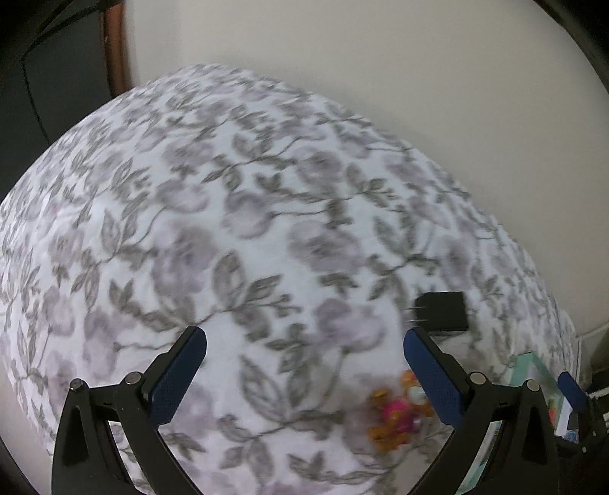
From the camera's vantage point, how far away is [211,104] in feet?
1.012

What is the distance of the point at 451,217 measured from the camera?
286mm

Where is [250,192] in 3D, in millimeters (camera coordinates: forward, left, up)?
(235, 56, 73)

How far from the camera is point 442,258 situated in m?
0.248

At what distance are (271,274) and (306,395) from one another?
0.346ft

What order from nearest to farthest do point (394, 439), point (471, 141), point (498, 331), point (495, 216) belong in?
point (394, 439) → point (498, 331) → point (471, 141) → point (495, 216)

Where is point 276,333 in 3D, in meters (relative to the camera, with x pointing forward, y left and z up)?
(0.180, 0.021, -0.057)

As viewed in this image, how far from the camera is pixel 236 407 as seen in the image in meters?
0.148

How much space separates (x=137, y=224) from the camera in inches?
7.63

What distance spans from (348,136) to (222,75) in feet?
1.115

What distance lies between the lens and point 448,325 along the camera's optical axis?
0.182 meters

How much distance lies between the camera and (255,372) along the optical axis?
163mm

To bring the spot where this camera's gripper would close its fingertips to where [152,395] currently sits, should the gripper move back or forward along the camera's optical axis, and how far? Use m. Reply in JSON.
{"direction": "back", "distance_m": 0.075}

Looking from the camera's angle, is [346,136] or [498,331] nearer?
[498,331]

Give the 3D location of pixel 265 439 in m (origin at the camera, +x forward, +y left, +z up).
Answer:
(0.140, 0.029, -0.136)

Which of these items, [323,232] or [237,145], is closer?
[323,232]

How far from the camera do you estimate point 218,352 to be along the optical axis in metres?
0.164

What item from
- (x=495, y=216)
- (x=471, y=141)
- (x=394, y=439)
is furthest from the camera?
(x=495, y=216)

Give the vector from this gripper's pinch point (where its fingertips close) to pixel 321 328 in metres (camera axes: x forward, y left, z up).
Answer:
(0.058, -0.015, -0.020)

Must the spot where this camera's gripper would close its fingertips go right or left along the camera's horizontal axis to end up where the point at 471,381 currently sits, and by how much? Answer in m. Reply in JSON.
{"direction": "right", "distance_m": 0.060}

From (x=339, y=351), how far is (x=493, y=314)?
0.226 m

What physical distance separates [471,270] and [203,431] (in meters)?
0.339

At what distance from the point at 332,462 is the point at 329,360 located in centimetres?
9.3

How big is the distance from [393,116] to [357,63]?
0.122 metres

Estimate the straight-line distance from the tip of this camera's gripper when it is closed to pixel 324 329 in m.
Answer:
0.064

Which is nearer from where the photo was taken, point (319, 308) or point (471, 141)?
point (319, 308)

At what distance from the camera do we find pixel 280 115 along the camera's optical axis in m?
0.315
